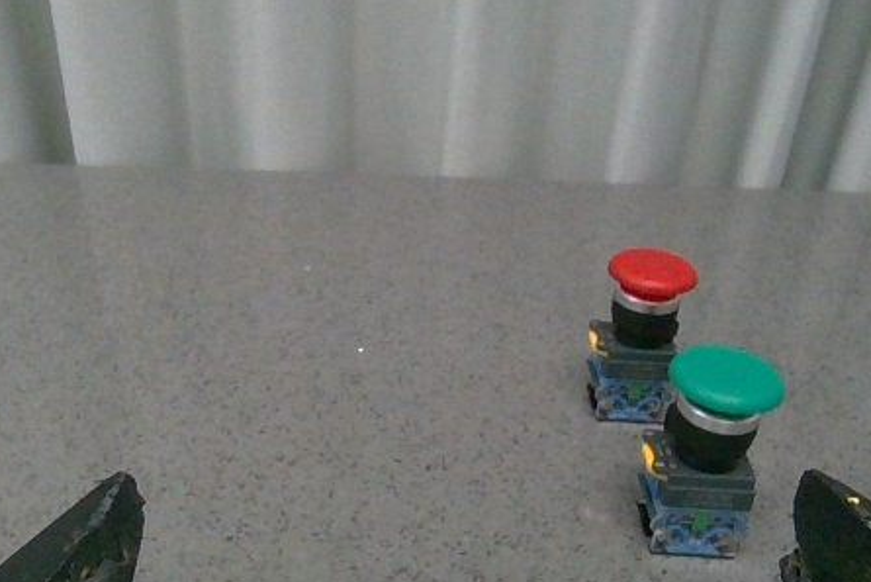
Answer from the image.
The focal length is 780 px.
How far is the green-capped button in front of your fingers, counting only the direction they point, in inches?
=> The green-capped button: 5.7 inches.
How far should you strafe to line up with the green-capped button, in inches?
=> I'd say 4.3 inches right.
